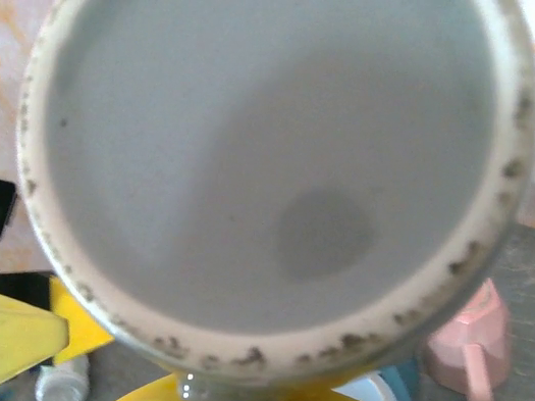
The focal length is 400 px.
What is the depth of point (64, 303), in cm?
26.1
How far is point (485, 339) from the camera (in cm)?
33.8
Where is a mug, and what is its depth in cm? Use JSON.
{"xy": [271, 189], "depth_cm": 5.2}
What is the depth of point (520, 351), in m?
0.410
